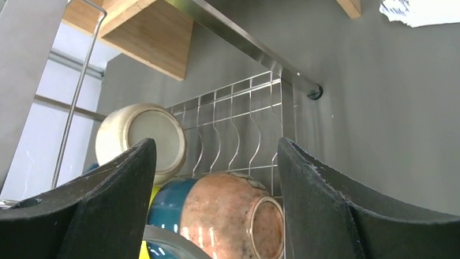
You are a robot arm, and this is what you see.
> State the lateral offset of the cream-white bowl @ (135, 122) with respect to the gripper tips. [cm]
left 12.8 centimetres
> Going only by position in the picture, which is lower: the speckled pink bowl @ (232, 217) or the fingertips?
the speckled pink bowl @ (232, 217)
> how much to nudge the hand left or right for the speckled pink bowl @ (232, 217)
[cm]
right 1.2 centimetres
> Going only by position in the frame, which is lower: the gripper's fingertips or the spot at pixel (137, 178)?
the spot at pixel (137, 178)
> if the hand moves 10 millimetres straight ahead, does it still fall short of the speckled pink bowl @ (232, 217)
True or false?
true
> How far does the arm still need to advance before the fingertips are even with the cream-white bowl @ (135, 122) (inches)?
7.6 inches
